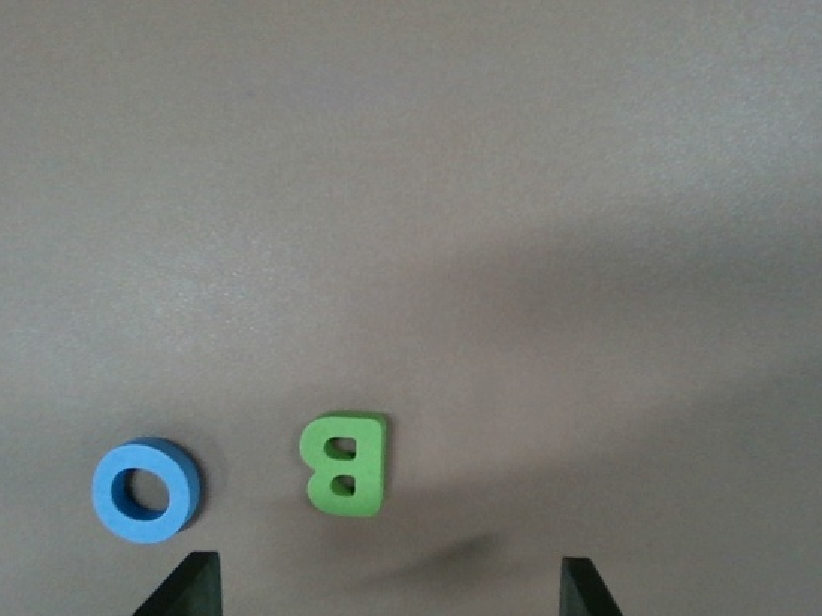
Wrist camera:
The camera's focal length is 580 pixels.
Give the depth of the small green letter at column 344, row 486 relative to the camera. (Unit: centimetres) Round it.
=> 18 cm, roughly.
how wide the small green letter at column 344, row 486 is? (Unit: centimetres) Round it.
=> 2 cm wide.
